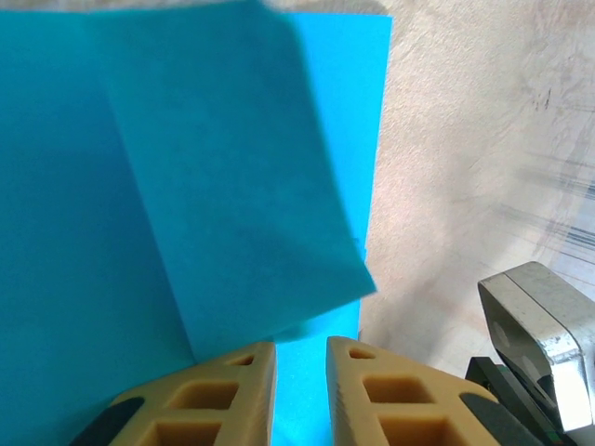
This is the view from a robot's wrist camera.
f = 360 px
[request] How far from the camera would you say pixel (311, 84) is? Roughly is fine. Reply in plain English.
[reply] Estimated at 66mm.
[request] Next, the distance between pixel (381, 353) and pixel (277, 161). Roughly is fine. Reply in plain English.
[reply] About 49mm.
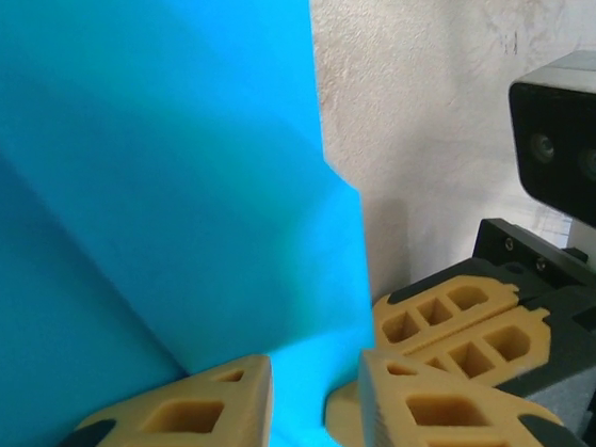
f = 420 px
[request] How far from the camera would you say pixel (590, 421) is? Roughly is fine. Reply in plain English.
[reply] Estimated at 118mm.
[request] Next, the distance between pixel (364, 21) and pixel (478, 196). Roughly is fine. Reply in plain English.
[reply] About 137mm.
